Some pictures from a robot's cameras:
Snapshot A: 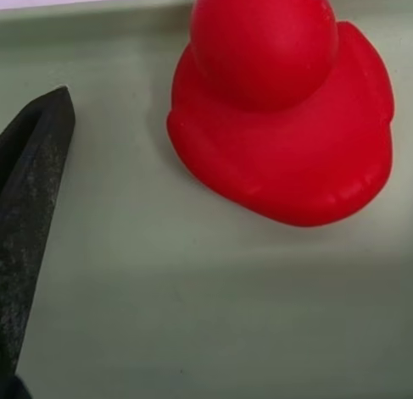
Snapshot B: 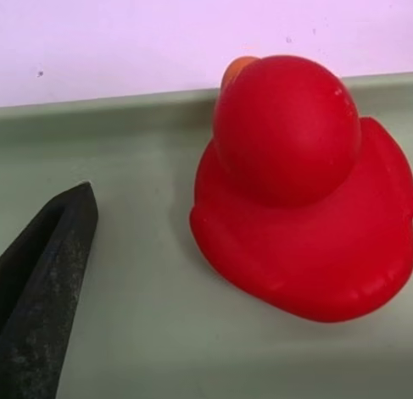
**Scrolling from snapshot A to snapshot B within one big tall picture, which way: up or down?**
Up

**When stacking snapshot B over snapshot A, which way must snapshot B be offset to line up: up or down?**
Up

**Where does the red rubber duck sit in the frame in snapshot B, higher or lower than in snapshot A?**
Lower

